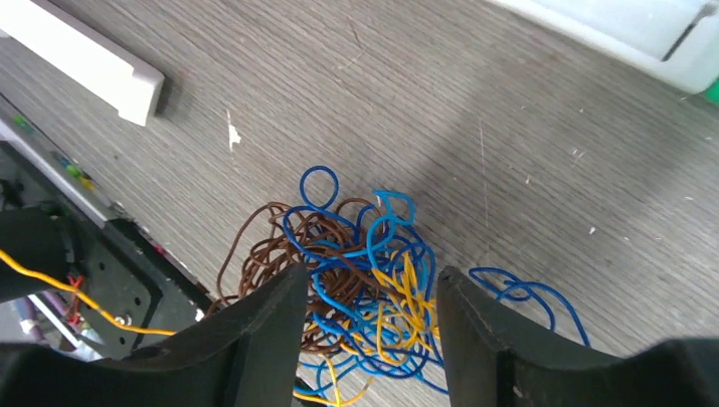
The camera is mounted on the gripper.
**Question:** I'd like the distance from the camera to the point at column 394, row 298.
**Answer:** 18.9 cm, roughly.

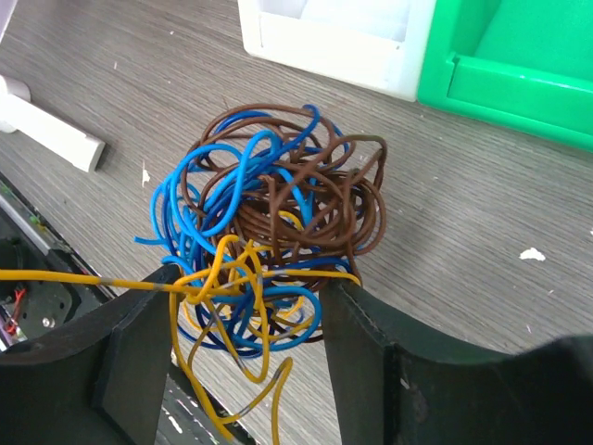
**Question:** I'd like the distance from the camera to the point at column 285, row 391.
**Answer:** 26.0 cm, roughly.

